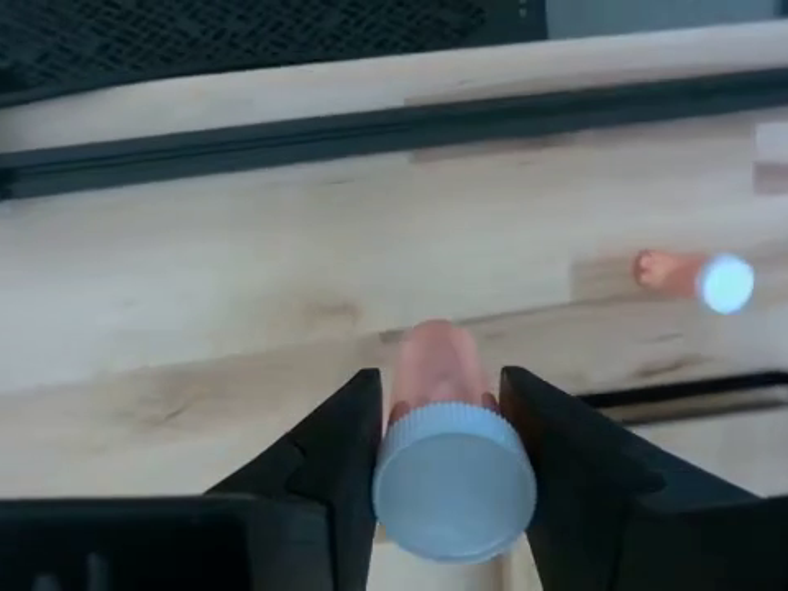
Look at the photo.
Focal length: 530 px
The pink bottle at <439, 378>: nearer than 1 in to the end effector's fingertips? yes
